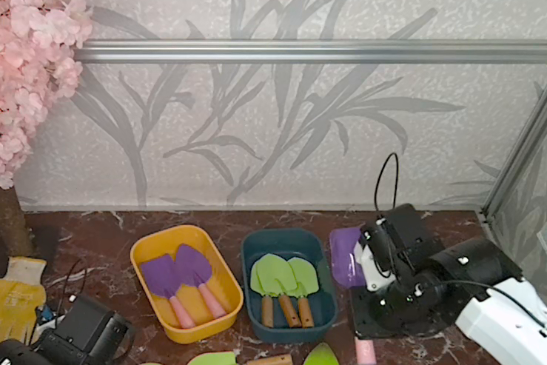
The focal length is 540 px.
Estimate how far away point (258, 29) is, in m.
0.959
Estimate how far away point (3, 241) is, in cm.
110.7
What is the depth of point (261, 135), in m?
1.131
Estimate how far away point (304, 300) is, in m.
1.061
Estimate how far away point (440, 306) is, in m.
0.547
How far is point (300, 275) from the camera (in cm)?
110.0
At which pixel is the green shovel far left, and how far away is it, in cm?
(263, 273), 110.8 cm
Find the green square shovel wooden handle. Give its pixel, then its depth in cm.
(261, 279), 109.5 cm
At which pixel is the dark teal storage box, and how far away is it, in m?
(290, 244), 1.156 m
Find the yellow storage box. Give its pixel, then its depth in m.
(184, 284), 1.092 m
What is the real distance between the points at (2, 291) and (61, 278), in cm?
11.5
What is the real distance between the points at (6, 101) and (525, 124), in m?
0.990
